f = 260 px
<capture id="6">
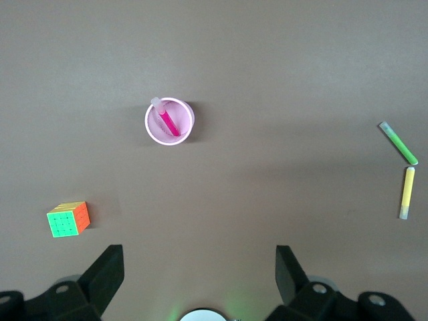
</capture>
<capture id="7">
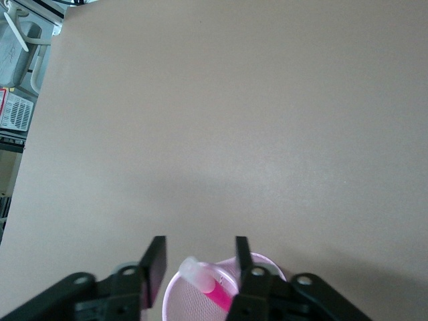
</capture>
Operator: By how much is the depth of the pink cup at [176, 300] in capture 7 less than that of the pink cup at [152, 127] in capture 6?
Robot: 272 mm
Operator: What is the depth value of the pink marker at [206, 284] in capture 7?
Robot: ~212 mm
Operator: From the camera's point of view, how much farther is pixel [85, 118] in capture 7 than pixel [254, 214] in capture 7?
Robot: ~209 mm
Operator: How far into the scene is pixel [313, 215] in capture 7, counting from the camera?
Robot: ~266 mm
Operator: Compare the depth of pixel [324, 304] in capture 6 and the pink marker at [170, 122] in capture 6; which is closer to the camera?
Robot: pixel [324, 304] in capture 6
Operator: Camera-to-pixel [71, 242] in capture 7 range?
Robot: ~468 mm
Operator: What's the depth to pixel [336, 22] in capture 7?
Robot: ~285 mm
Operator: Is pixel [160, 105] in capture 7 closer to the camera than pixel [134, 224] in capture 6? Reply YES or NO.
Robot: YES
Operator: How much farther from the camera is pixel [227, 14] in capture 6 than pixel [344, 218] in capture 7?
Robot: 283 mm
